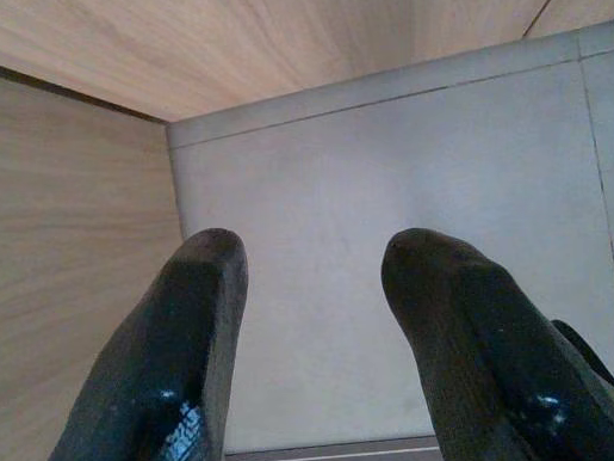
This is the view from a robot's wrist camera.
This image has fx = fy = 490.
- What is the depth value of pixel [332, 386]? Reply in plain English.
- It's about 0.735 meters away.
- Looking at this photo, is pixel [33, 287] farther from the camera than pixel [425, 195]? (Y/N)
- N.
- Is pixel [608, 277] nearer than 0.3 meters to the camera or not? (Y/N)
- N.
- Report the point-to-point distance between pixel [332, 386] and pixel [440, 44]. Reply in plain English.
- About 0.496 meters.
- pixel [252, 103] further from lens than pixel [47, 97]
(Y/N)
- Y.
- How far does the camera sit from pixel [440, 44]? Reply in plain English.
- Estimated at 0.564 meters.
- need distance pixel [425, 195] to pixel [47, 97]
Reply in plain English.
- About 0.485 meters, straight-line.
